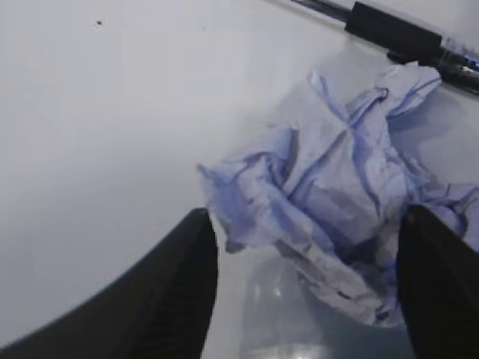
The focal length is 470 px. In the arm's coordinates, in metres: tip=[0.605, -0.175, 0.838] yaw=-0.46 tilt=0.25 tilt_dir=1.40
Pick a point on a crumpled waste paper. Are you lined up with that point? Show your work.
Crumpled waste paper: at (349, 198)
Where the gripper would land: (303, 220)
Error right in the picture ≈ 0.011 m
Error up in the picture ≈ 0.008 m
Picture right, in the arm's axes = (cos(yaw), sin(yaw)) = (cos(-0.46), sin(-0.46)) = (0.896, -0.444)
Picture up, in the arm's axes = (-sin(yaw), cos(yaw)) = (0.444, 0.896)
Move = error right × picture right + error up × picture up = 0.011 × (0.896, -0.444) + 0.008 × (0.444, 0.896) = (0.013, 0.002) m
Target = tip + move = (0.605, -0.175) + (0.013, 0.002) = (0.618, -0.173) m
Length of the move = √(0.013² + 0.002²) = 0.013 m
Lined up (within 0.02 m)? 0.013 < 0.02, so yes
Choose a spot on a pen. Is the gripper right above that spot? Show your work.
Pen: at (325, 6)
Where the gripper would land: (303, 220)
Error right in the picture ≈ 0.004 m
Error up in the picture ≈ 0.057 m
Picture right, in the arm's axes = (cos(yaw), sin(yaw)) = (cos(-0.46), sin(-0.46)) = (0.896, -0.444)
Picture up, in the arm's axes = (-sin(yaw), cos(yaw)) = (0.444, 0.896)
Move = error right × picture right + error up × picture up = 0.004 × (0.896, -0.444) + 0.057 × (0.444, 0.896) = (0.029, 0.049) m
Target = tip + move = (0.605, -0.175) + (0.029, 0.049) = (0.634, -0.126) m
Length of the move = √(0.029² + 0.049²) = 0.057 m
Lined up (within 0.02 m)? 0.057 ≥ 0.02, so no
